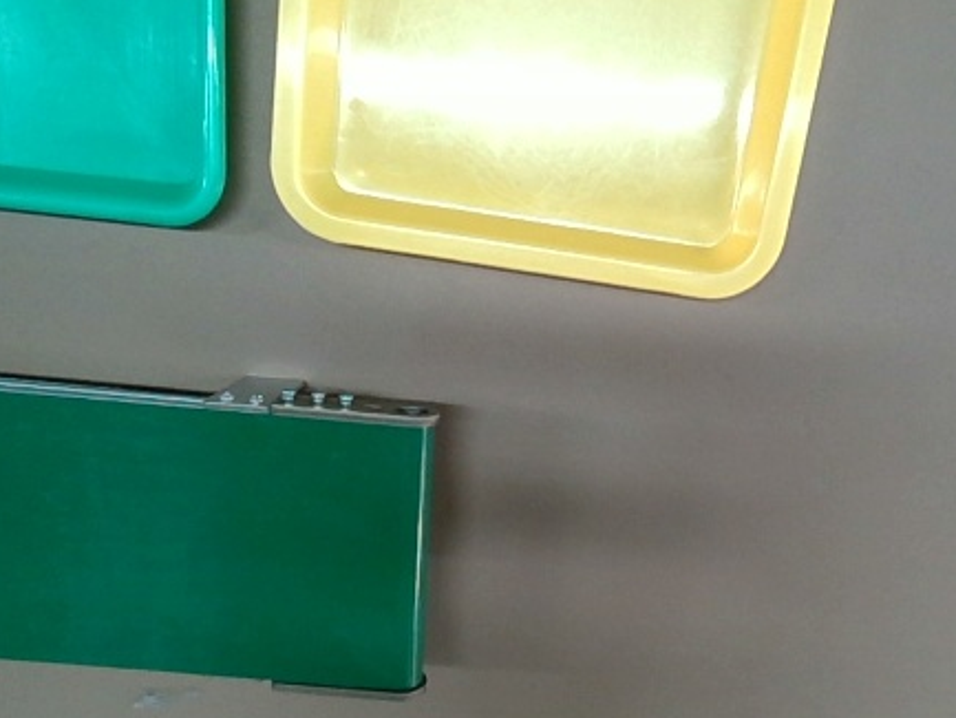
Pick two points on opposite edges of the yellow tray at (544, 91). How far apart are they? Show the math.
True size ≈ 26.7 cm
Edges: (276, 78), (812, 105)
Size in pixels = √((812 − 276)² + (105 − 78)²) = 537 px
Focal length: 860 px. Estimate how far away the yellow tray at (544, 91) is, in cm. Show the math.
Distance = focal length × true size ÷ size in pixels = 860 × 26.7 ÷ 537 = 42.8 cm
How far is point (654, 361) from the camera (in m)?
0.489
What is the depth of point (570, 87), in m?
0.446
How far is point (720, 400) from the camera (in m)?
0.495
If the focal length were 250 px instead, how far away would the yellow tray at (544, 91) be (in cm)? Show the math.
Distance = focal length × true size ÷ size in pixels = 250 × 26.7 ÷ 537 = 12.4 cm
